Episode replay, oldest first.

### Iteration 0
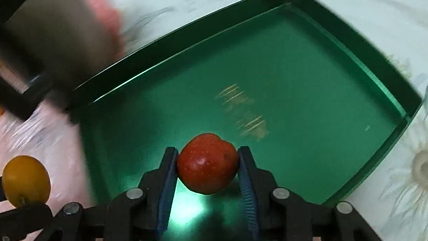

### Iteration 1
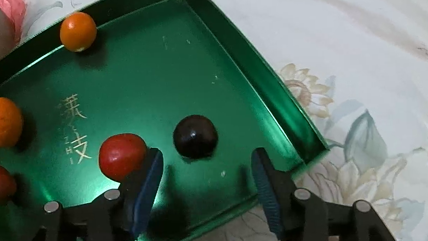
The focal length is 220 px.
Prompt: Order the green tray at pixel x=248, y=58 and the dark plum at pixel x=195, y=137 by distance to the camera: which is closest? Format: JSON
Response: {"value": "dark plum"}

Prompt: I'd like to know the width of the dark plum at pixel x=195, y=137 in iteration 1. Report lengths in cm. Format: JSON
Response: {"value_cm": 2.8}

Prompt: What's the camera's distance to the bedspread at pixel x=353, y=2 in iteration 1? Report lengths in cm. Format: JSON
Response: {"value_cm": 21.1}

